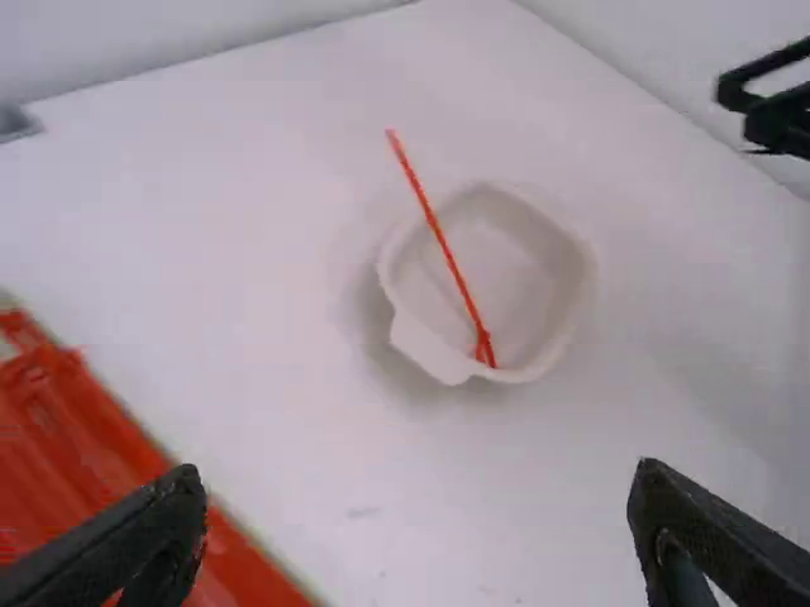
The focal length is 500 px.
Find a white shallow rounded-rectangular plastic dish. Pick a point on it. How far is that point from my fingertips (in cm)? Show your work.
Where the fingertips would meet: at (418, 487), depth ≈ 9.5 cm
White shallow rounded-rectangular plastic dish: at (529, 272), depth ≈ 44.3 cm
Ahead = object depth - fingertip depth = 44.3 - 9.5 = 34.8 cm
Right of the fingertips ≈ 10.1 cm
Down from the fingertips ≈ -6.6 cm
Total distance = sqrt(ahead^2 + right^2 + down^2) = sqrt(34.8^2 + 10.1^2 + (-6.6)^2) = 36.8 cm
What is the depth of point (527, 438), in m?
0.35
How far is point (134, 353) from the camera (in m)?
0.29
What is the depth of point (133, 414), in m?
0.27
